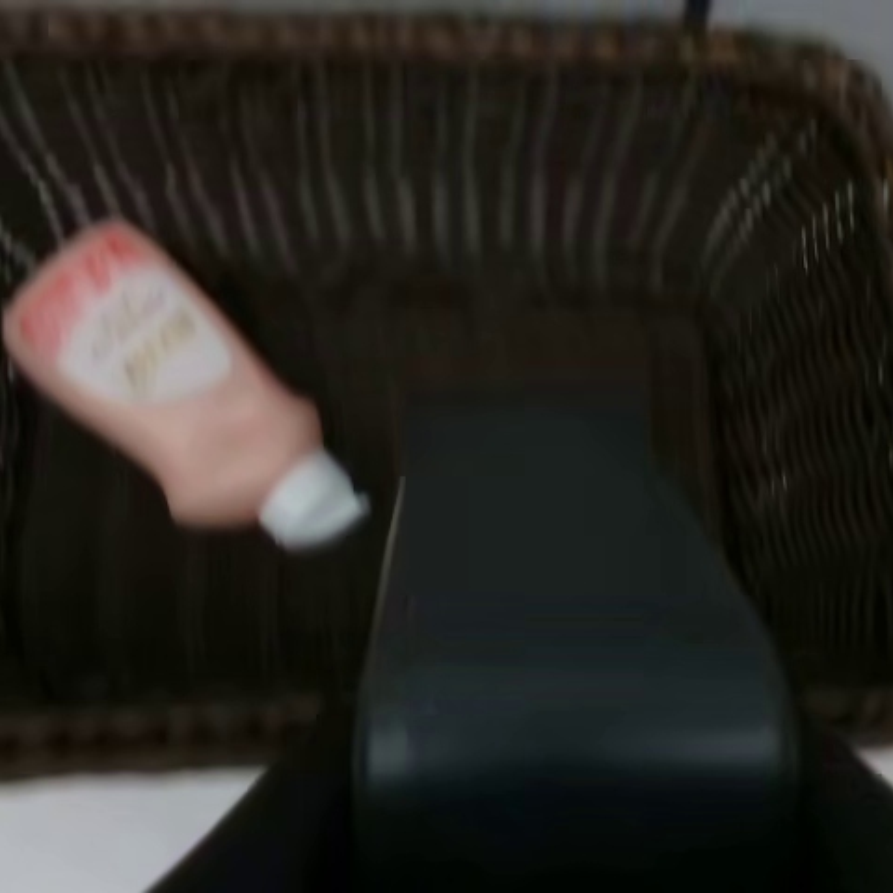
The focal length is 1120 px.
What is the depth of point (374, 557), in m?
0.360
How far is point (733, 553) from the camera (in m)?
0.372
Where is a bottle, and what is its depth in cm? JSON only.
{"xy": [108, 326], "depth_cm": 33.8}
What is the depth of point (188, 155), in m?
0.343
